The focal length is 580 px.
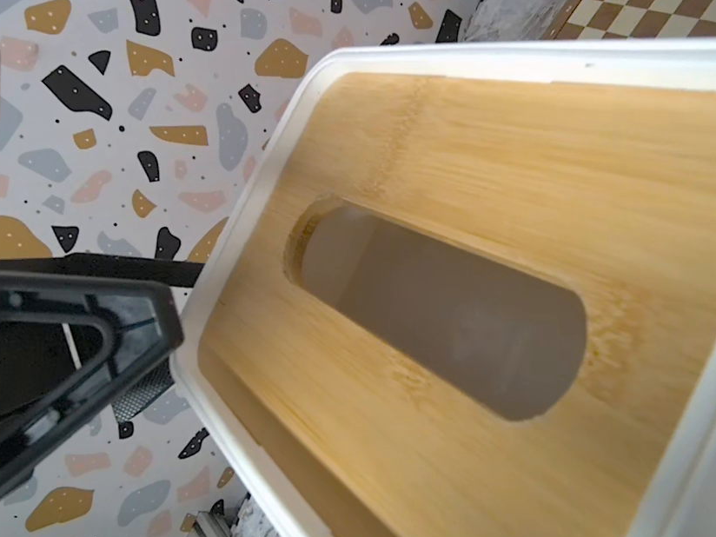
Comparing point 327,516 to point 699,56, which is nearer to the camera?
point 699,56

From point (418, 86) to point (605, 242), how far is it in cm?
8.6

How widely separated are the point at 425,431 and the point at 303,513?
3.1 cm

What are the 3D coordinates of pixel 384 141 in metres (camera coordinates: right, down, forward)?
(0.009, -0.036, 0.177)

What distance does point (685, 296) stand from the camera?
0.09 meters

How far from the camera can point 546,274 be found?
0.381 feet

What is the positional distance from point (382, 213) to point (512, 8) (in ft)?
1.92

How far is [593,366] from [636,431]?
0.044 ft

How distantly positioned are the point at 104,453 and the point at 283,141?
53.6 cm

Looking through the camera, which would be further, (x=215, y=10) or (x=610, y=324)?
(x=215, y=10)

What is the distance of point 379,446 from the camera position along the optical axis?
132 mm

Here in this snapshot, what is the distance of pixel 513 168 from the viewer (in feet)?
0.43

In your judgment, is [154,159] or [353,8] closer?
[154,159]

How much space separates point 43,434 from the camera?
135 millimetres

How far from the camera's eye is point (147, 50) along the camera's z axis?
1.944 ft

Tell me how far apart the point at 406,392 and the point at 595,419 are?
0.05 meters

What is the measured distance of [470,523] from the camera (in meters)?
0.10

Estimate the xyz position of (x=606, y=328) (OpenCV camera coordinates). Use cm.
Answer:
(4.5, 1.0, 10.1)

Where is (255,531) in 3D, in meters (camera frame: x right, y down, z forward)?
(-0.107, 0.261, 0.625)

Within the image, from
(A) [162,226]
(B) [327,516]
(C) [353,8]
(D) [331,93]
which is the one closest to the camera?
(B) [327,516]

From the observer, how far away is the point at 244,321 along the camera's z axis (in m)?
0.20

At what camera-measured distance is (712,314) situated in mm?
88

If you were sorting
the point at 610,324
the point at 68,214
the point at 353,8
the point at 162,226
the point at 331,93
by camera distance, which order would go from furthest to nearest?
the point at 353,8
the point at 162,226
the point at 68,214
the point at 331,93
the point at 610,324
